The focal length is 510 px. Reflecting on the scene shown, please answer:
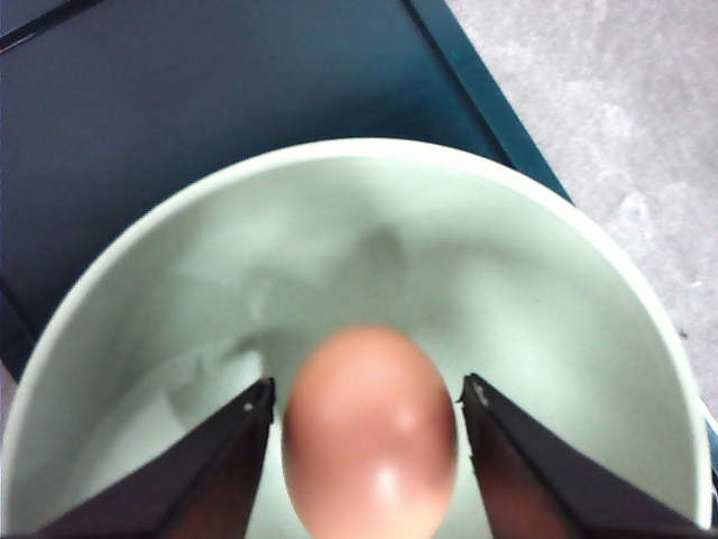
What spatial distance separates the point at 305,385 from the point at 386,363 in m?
0.018

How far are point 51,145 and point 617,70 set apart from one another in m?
0.179

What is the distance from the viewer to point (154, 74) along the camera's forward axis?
0.494 feet

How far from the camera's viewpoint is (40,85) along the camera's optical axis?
0.146 meters

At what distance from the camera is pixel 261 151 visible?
0.502 feet

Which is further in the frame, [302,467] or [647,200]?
[647,200]

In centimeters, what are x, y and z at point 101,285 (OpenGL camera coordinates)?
(-5.1, -0.3, -9.6)

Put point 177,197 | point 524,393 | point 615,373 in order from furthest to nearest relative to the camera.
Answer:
point 524,393, point 615,373, point 177,197

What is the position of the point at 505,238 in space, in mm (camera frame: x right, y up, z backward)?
(31, 7, -119)

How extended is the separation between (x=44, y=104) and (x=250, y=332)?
88 mm

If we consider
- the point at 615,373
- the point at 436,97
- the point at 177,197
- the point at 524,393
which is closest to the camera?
the point at 177,197

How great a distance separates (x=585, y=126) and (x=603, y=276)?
0.271ft

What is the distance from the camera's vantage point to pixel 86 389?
0.345ft

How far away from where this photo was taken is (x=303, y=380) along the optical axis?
113mm

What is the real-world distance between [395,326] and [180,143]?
0.083 metres

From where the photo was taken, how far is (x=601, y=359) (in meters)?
0.118

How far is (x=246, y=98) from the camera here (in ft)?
0.503

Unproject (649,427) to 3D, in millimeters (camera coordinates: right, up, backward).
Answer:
(59, -34, -110)

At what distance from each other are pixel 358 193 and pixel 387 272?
0.037m

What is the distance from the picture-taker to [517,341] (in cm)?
13.8

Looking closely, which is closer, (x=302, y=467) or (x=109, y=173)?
(x=302, y=467)

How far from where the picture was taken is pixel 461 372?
15.2 centimetres

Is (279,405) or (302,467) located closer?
(302,467)
